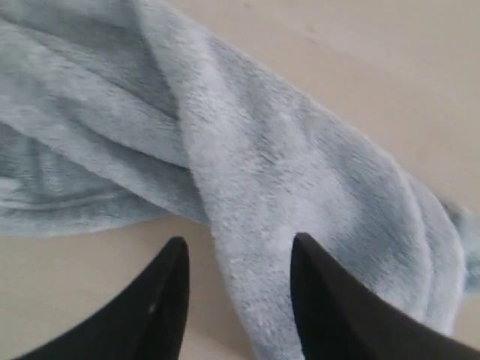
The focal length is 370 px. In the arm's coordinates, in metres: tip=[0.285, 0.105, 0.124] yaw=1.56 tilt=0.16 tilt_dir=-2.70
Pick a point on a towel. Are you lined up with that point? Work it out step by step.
Towel: at (285, 181)
Going straight down, the gripper lands at: (246, 192)
Gap right in the image ≈ 0.020 m
Gap up in the image ≈ 0.006 m
Image right, in the arm's axes = (cos(yaw), sin(yaw)) = (cos(1.56), sin(1.56)) = (0.011, 1.000)
Image up, in the arm's axes = (-sin(yaw), cos(yaw)) = (-1.000, 0.011)
Move = gap right · image right + gap up · image up = 0.020 · (0.011, 1.000) + 0.006 · (-1.000, 0.011) = (-0.006, 0.020) m
Target = tip + move = (0.285, 0.105) + (-0.006, 0.020) = (0.279, 0.125) m
Length of the move = √((-0.006)² + 0.020²) = 0.021 m
Lined up (within 0.02 m)? 0.021 ≥ 0.02, so no
